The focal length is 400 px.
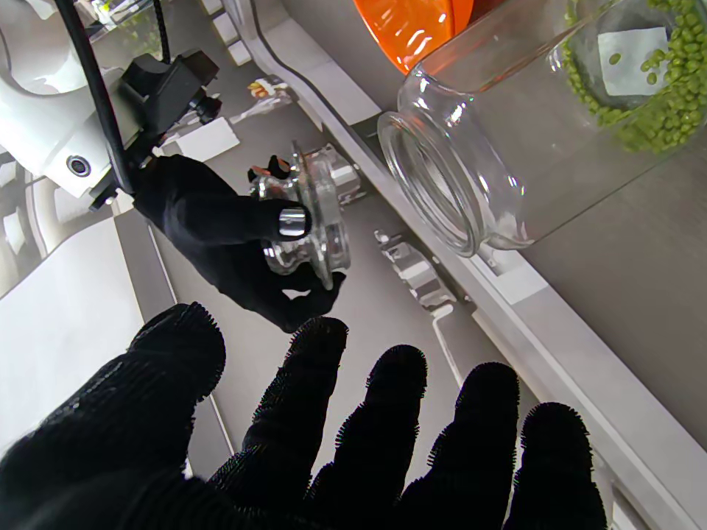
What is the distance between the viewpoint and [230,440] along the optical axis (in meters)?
0.466

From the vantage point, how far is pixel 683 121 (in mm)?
212

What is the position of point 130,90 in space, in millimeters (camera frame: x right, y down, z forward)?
(-126, -99, 223)

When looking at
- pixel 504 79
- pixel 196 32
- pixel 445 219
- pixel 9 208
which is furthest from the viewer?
pixel 196 32

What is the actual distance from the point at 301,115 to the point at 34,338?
0.550 metres

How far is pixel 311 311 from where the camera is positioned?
29.0 cm

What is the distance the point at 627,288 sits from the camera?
1.244ft

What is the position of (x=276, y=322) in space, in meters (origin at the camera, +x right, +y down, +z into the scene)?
(-0.056, 0.041, 0.287)

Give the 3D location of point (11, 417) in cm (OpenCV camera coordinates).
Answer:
(-47.9, 21.2, 52.0)

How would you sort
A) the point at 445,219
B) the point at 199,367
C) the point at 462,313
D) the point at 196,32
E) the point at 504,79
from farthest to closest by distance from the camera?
the point at 196,32
the point at 462,313
the point at 445,219
the point at 504,79
the point at 199,367

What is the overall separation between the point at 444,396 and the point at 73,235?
0.610m

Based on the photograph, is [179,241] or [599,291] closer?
[179,241]

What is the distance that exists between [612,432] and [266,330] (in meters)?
0.409

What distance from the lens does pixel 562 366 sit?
0.468 meters

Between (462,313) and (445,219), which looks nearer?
(445,219)

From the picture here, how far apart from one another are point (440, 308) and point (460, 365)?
7.6cm

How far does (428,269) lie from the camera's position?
54.4 cm

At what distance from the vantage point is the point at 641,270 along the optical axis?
1.140 ft

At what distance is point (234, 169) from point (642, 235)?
0.549 meters

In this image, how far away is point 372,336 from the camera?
0.512m

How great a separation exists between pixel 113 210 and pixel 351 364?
0.455 meters

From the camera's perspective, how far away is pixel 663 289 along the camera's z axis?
33.5cm

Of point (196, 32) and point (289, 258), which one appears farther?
point (196, 32)
